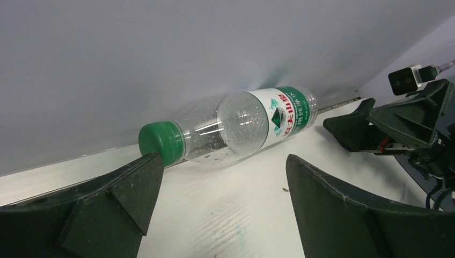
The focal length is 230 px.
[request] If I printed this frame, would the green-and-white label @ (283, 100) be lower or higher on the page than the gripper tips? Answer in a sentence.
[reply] In the frame, the green-and-white label @ (283, 100) appears higher than the gripper tips.
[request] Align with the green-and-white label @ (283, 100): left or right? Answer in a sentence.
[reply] Aligning the TCP with the green-and-white label @ (283, 100) requires a shift to the right.
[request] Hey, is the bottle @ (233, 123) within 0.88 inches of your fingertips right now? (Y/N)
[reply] N
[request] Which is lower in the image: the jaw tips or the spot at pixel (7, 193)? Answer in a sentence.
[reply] The spot at pixel (7, 193) is lower in the image.
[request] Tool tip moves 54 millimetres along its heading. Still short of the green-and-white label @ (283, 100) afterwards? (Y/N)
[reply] Y
